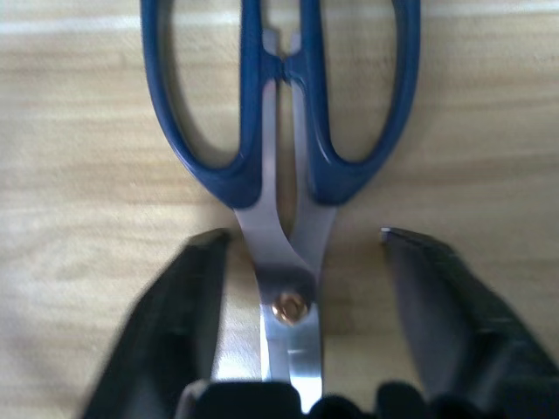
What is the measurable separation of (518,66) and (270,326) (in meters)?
0.11

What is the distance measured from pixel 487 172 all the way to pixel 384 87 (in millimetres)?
42

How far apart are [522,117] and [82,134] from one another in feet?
0.47

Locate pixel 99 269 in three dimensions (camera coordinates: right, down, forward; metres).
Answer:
(-0.059, 0.019, 0.112)

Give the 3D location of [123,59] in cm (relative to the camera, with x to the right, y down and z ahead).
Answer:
(-5.1, -5.0, 11.2)

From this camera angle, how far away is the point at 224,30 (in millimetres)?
111

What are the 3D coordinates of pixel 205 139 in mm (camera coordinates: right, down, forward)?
(-23, -23, 111)

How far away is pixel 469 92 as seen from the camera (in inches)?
4.28

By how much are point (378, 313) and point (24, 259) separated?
0.382 ft

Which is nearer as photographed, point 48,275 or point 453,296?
point 453,296

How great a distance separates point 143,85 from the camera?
112 millimetres

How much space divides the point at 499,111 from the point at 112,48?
127mm

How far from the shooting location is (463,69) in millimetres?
109

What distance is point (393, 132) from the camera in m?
0.10

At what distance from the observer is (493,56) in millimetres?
109

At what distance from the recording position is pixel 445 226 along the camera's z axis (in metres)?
0.11

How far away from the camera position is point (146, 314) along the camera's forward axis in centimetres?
7.0

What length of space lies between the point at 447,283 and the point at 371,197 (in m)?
0.04

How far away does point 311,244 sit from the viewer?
0.342ft
